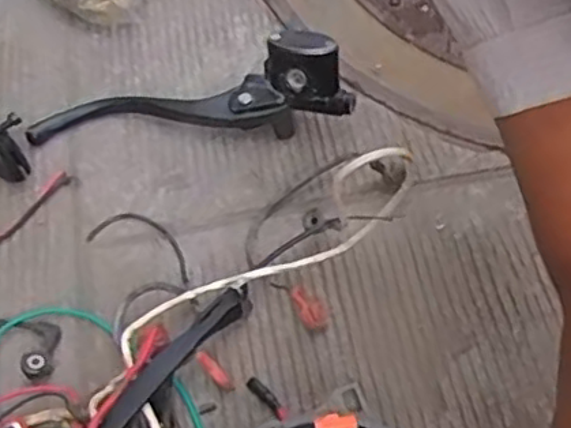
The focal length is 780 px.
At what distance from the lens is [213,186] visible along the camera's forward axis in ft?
1.829

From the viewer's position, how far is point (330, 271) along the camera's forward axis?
0.512m

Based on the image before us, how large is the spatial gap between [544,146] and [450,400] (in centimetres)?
21.9

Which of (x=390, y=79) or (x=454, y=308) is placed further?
(x=390, y=79)

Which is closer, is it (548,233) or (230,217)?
(548,233)

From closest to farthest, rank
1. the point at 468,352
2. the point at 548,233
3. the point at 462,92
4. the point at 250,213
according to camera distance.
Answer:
the point at 548,233, the point at 468,352, the point at 250,213, the point at 462,92

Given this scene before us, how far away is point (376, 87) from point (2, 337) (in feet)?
1.057

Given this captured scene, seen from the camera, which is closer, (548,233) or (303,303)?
(548,233)

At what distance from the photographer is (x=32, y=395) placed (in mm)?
466

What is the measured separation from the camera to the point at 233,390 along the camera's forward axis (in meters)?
0.477

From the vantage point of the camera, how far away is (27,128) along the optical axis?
1.910 feet

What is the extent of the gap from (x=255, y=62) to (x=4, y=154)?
20.6cm

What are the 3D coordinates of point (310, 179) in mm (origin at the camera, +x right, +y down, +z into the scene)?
(18, -24, 548)

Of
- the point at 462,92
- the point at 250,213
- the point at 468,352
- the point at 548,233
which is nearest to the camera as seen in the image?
the point at 548,233

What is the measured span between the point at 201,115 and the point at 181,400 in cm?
20.8

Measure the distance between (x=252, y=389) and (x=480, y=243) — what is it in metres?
0.185

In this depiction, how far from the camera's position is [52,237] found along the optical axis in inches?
21.21

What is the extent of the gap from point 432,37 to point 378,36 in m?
0.046

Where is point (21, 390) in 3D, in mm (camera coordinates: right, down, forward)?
(-155, 104, 465)

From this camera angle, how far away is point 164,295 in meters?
0.493

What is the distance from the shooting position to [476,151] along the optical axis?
0.567 metres

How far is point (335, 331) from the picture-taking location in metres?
0.494

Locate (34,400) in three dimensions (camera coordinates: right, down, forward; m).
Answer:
(-0.148, 0.110, 0.467)
